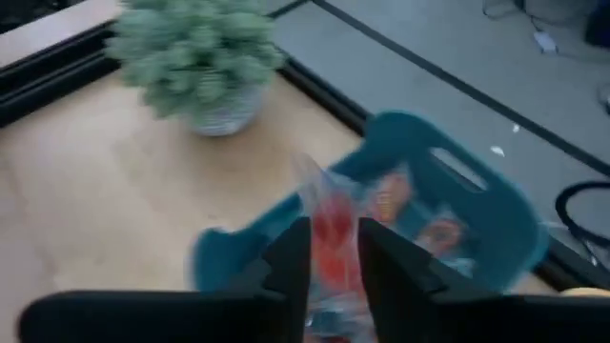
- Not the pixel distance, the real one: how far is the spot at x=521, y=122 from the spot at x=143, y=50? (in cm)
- 154.9 centimetres
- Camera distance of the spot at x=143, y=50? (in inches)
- 9.5 inches
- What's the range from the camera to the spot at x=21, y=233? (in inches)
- 11.1 inches
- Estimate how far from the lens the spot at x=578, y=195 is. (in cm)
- 112.3 centimetres
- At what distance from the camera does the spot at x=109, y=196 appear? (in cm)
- 30.1 centimetres
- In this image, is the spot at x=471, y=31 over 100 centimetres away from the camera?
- yes
